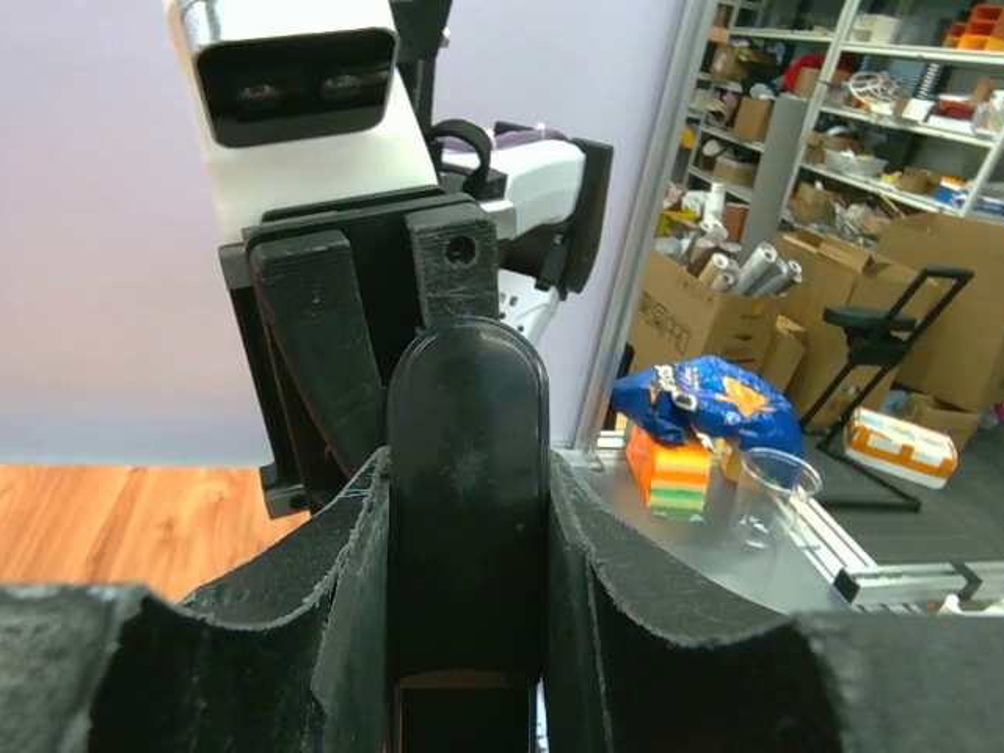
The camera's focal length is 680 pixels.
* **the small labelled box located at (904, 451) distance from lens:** 2.72 m
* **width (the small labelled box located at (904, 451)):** 0.22 m
